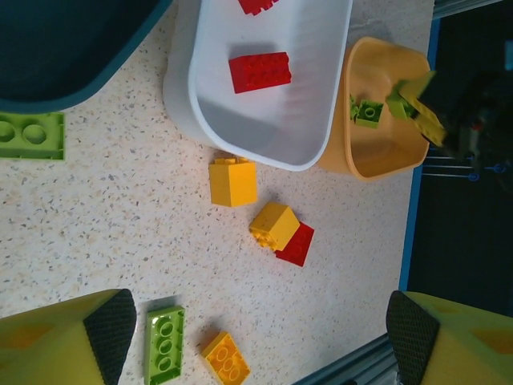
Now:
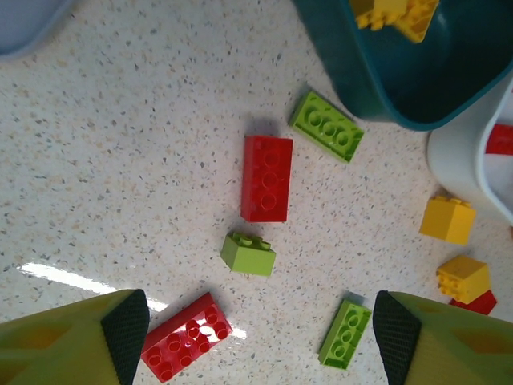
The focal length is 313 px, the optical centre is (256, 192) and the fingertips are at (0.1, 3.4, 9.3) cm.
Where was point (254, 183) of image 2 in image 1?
out of view
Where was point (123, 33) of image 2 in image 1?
out of view
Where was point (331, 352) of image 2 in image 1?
[154, 369]
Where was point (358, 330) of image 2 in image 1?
[179, 333]
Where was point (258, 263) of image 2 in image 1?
out of view
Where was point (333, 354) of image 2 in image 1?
[157, 369]
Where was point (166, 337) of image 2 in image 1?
out of view
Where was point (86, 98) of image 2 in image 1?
out of view
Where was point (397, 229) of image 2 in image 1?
[184, 212]
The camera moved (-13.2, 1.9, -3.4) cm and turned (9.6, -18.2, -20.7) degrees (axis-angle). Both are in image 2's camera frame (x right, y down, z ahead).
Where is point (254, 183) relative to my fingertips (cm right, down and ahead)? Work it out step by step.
In image 1: out of view, so can't triangulate
Depth: about 23.0 cm
Right of the camera = (x - centre x) * depth / focal length = (254 - 256) * 23.0 / 313 = -0.1 cm
Down from the camera = (y - centre y) * depth / focal length = (183 - 192) * 23.0 / 313 = -0.7 cm
Offset = (right, down, depth) - fingertips = (-0.1, -0.7, 23.0) - (0.1, 3.4, 9.3) = (-0.2, -4.1, 13.7) cm
Between the fingers? no
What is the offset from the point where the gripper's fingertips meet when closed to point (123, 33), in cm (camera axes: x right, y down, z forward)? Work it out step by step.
In image 1: out of view, so can't triangulate
Depth: about 20.4 cm
Right of the camera: about -8.8 cm
Down from the camera: about -10.5 cm
Offset = (right, down, depth) - fingertips = (-8.8, -10.5, 20.4) - (0.1, 3.4, 9.3) = (-8.9, -13.9, 11.1) cm
Between the fingers? no
